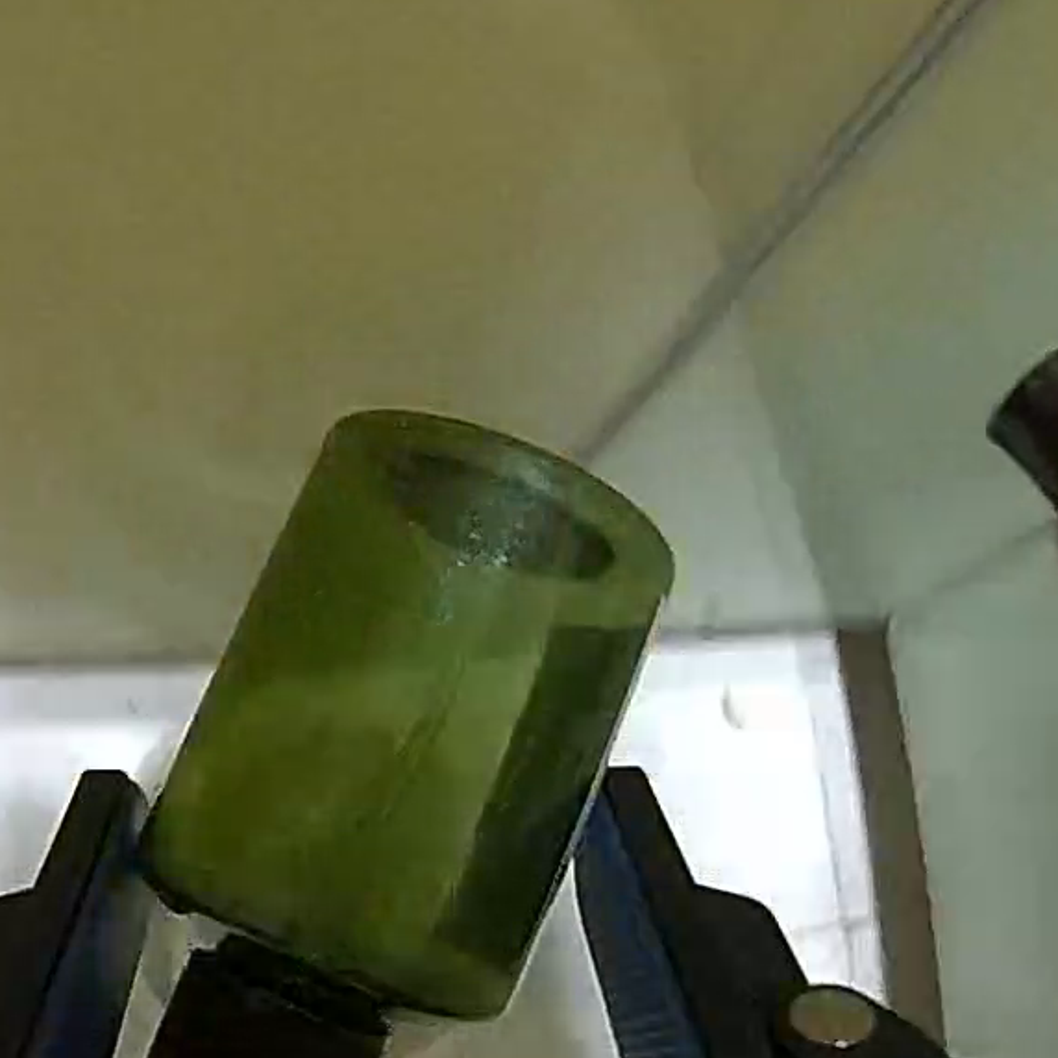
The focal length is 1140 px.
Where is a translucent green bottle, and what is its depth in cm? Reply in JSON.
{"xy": [400, 738], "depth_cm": 9.7}
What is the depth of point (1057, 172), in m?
0.295
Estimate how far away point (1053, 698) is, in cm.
57.9
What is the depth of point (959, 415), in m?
0.462
